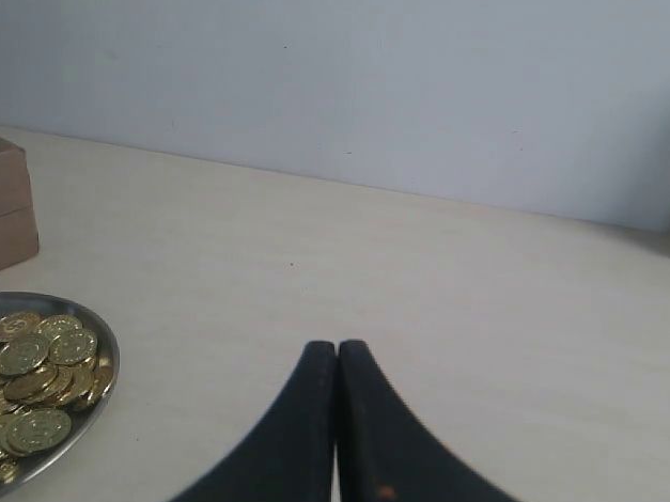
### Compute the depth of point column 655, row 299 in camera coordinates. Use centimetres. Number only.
52.9

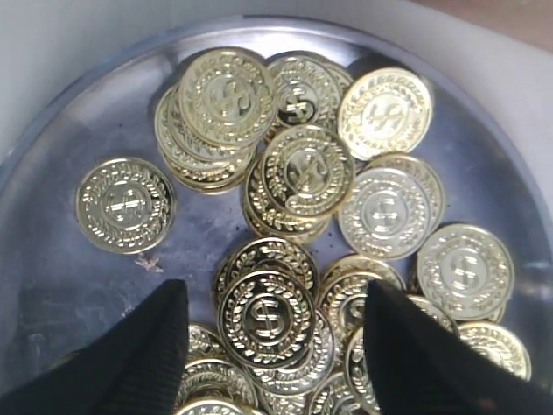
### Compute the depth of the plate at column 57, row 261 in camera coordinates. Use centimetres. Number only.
15.3

